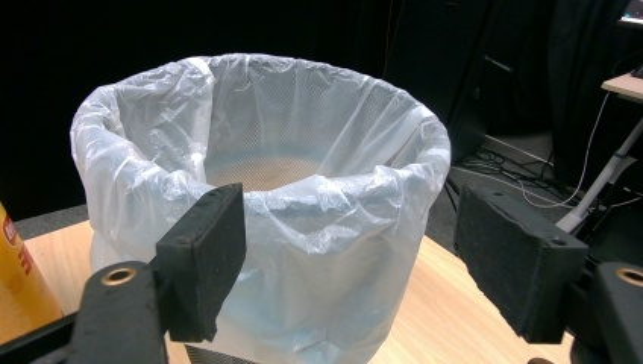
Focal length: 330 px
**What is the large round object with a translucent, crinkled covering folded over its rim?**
It is a bin lined with a plastic bag.

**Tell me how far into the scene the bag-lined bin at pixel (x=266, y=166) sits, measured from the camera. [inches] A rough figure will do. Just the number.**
15

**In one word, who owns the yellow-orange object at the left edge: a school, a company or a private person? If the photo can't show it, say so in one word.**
Unknown

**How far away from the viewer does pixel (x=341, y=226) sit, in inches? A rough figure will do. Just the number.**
6

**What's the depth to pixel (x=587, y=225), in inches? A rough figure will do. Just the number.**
38

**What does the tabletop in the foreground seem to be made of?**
It seems to be made of light-coloured wood or a wood-effect material.

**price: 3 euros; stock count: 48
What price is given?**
The price given is 3 euros.

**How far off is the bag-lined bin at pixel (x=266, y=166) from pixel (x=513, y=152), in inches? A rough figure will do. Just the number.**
87

